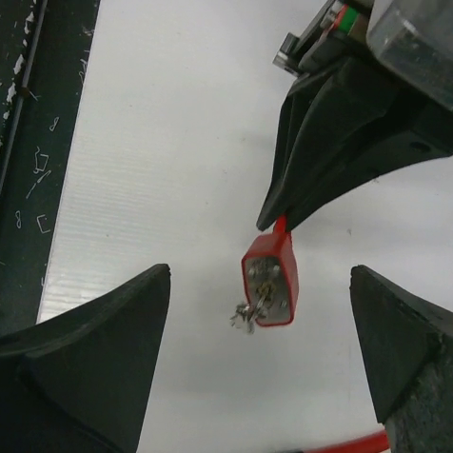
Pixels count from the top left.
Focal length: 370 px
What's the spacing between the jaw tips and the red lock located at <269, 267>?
4.1 cm
